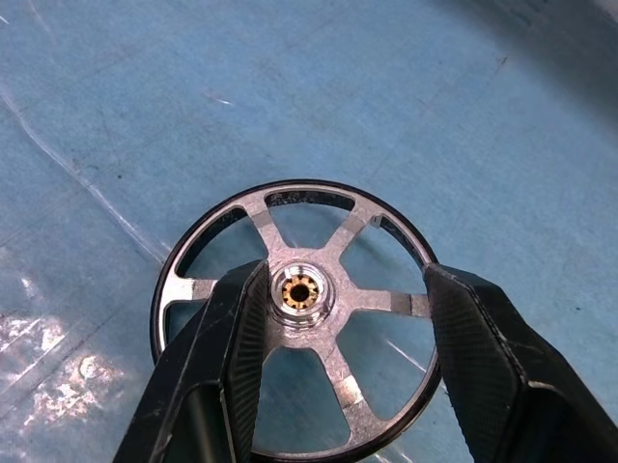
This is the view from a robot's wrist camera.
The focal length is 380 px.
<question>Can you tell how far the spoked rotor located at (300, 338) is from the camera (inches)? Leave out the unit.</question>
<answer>3.9</answer>
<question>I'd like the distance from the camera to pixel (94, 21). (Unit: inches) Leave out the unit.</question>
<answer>6.5</answer>
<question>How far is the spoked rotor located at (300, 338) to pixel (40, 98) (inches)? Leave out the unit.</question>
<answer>5.2</answer>
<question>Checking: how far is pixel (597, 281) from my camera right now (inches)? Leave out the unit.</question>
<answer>7.3</answer>
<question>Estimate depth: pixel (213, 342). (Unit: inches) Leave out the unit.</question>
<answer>2.6</answer>
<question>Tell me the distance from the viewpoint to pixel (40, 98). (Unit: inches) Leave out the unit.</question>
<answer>5.6</answer>
